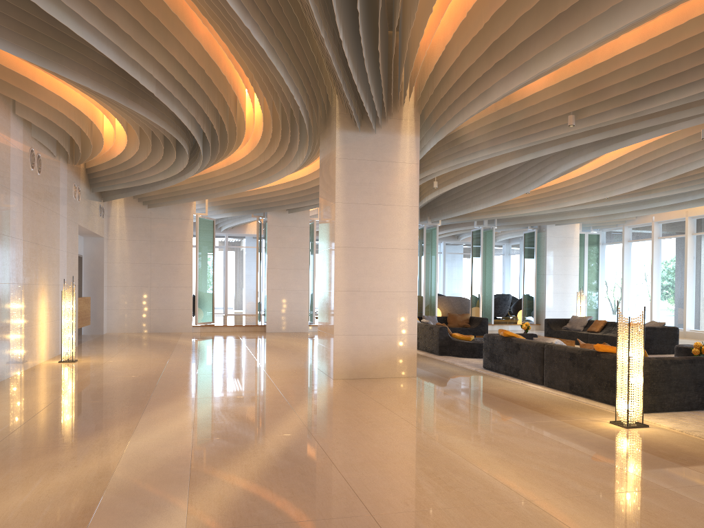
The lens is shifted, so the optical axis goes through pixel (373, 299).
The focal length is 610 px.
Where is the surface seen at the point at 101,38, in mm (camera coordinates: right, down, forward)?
(-2581, -2480, 5792)

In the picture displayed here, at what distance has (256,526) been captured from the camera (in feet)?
10.6

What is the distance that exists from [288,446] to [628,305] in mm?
17937

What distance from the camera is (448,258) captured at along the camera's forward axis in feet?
90.6

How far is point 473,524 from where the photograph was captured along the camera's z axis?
331 cm

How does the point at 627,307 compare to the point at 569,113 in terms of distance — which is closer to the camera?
the point at 569,113

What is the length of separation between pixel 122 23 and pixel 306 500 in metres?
4.69

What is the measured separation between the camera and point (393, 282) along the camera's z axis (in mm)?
8836

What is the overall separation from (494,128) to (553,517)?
708 cm

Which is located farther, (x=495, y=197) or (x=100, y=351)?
(x=495, y=197)

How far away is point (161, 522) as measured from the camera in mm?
3290

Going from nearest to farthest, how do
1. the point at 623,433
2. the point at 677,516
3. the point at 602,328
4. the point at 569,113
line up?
the point at 677,516, the point at 623,433, the point at 569,113, the point at 602,328

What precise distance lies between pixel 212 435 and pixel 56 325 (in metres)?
7.34

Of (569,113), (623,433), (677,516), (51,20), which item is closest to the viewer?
(677,516)

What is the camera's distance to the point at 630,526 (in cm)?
331

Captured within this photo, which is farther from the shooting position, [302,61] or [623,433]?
[302,61]

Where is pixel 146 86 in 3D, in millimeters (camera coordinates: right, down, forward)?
(-2535, -2385, 6828)

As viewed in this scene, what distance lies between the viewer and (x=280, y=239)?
706 inches

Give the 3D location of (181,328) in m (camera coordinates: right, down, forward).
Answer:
(-5.51, 0.85, 17.49)

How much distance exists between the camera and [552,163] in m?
11.5

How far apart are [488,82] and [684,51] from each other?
2.02 metres

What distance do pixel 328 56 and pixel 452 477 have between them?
13.8ft

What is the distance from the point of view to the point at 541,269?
20.6m
